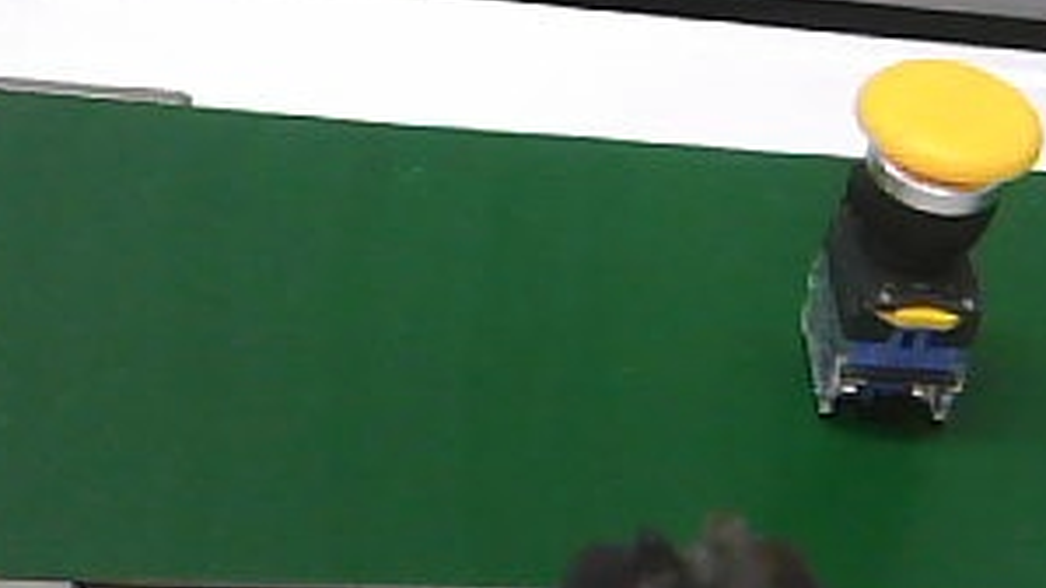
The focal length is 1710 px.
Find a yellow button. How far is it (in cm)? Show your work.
Pixel: (953, 127)
Opposite edges: (862, 124), (1040, 124)
Span in pixels = 1040 − 862 = 178 px
True span ≈ 3.5 cm
Depth = focal length × true span ÷ span in pixels = 1710 × 3.5 ÷ 178 = 33.6 cm
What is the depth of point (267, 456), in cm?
34.5
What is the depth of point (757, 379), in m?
0.385
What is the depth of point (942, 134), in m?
0.334
